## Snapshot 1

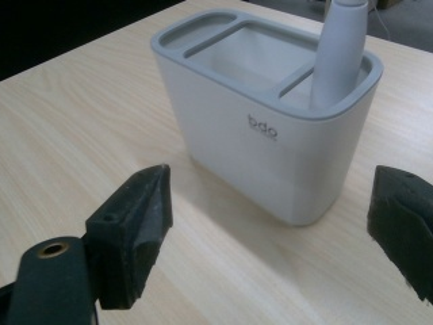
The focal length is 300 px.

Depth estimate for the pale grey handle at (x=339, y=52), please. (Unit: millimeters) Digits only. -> 139
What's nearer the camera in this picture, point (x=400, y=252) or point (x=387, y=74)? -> point (x=400, y=252)
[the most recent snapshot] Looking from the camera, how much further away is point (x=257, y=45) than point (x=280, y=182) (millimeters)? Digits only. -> 40
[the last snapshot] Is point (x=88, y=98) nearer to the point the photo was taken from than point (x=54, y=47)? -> yes
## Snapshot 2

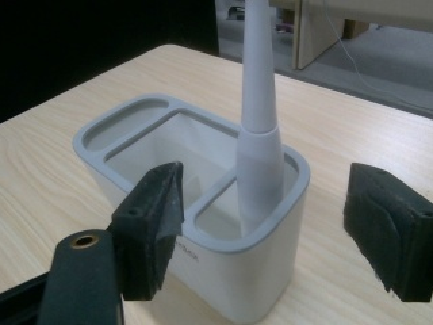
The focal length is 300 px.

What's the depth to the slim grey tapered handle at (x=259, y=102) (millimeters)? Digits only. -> 113
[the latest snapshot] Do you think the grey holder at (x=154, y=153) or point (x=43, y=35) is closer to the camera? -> grey holder at (x=154, y=153)
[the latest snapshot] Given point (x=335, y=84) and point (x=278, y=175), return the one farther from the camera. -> point (x=335, y=84)
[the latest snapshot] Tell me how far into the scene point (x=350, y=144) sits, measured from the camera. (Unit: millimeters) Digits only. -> 324
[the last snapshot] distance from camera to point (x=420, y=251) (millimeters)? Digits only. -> 65
